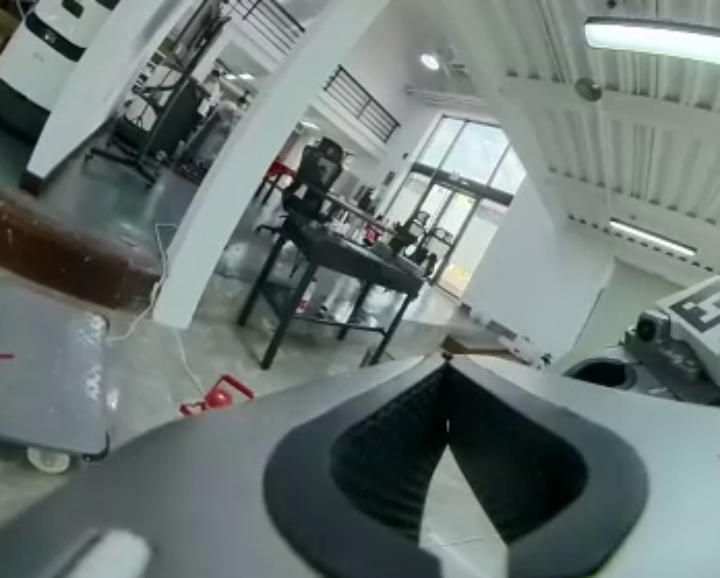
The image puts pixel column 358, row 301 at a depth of 270 centimetres.
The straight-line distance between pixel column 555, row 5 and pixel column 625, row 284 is 473 centimetres.
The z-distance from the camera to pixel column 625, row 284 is 410 centimetres.
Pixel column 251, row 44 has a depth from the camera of 532 centimetres.
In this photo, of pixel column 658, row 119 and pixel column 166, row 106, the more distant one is pixel column 166, row 106.
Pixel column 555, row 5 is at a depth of 118 centimetres.
